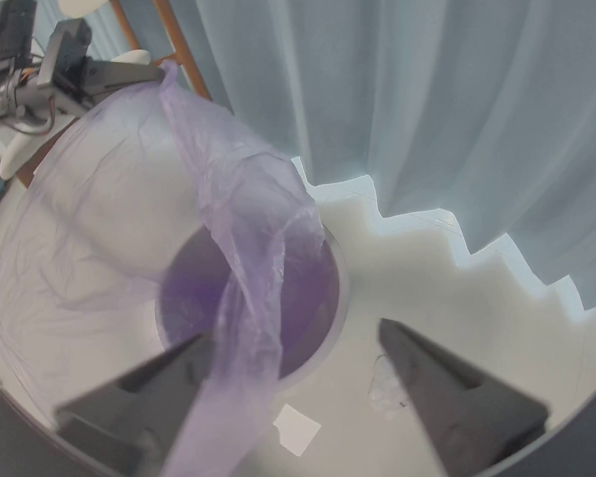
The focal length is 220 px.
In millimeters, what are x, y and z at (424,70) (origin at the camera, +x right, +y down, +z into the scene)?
(176, -228, 224)

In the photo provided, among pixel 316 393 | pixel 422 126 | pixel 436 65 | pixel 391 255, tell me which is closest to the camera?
pixel 436 65

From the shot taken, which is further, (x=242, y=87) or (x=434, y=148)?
(x=242, y=87)

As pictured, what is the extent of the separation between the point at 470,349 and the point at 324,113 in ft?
2.107

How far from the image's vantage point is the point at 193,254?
334mm

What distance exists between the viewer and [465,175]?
1.286ft

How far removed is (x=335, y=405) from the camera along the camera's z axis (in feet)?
1.256

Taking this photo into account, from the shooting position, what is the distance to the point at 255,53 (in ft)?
1.207

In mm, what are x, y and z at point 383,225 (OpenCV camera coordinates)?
(240, -35, 588)

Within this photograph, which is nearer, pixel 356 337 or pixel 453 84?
pixel 453 84

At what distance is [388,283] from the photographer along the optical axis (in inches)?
19.84

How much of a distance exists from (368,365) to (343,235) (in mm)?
325

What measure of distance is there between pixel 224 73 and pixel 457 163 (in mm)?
550

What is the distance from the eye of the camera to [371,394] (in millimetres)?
379

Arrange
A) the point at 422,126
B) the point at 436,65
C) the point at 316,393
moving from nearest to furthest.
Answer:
the point at 436,65, the point at 422,126, the point at 316,393

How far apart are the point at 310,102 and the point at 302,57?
0.103m

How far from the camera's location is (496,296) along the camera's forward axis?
0.431 m

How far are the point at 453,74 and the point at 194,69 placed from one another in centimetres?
53.6

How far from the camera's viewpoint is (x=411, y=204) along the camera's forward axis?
465 millimetres

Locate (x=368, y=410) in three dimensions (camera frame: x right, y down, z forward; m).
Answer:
(0.139, 0.350, 0.368)

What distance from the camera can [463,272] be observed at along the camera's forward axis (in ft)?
1.580

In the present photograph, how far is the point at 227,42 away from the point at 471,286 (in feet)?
2.632

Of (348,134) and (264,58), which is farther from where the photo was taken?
(348,134)
